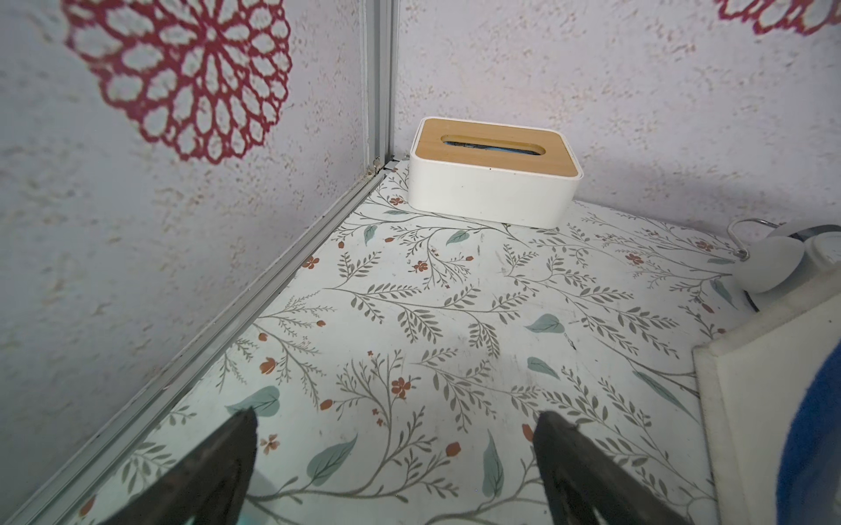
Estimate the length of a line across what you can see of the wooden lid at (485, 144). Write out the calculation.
Physical span ≈ 17.0 cm
Edges: (419, 137), (570, 155)
Span in the image = √((570 - 419)² + (155 - 137)²) = 152 px
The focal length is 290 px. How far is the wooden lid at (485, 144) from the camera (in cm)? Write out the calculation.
Distance from the camera = focal length · physical span / span in the image = 290 · 17.0 / 152 = 32.4 cm
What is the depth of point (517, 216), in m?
0.32
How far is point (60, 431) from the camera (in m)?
0.20
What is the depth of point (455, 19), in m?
0.34
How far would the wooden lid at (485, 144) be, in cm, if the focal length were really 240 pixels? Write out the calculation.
Distance from the camera = focal length · physical span / span in the image = 240 · 17.0 / 152 = 26.8 cm
